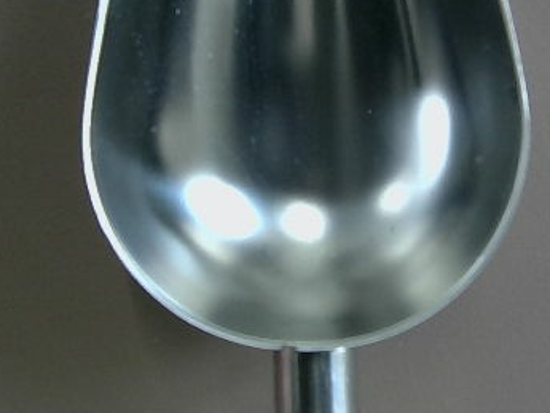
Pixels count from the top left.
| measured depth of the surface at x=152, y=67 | 19.7 centimeters |
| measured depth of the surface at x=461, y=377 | 21.0 centimeters |
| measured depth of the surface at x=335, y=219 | 19.9 centimeters |
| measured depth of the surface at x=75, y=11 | 20.2 centimeters |
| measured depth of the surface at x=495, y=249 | 20.1 centimeters |
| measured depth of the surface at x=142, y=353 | 21.6 centimeters |
